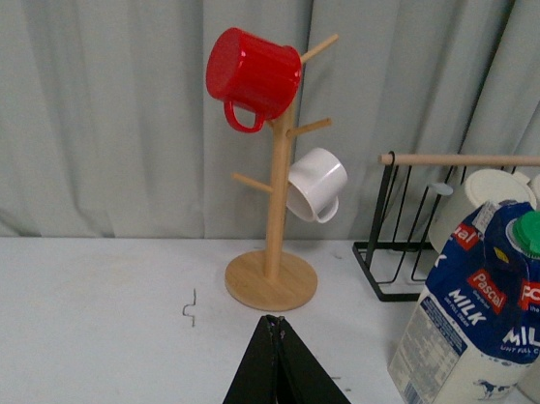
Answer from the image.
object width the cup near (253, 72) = 8.8 cm
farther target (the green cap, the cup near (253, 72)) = the cup
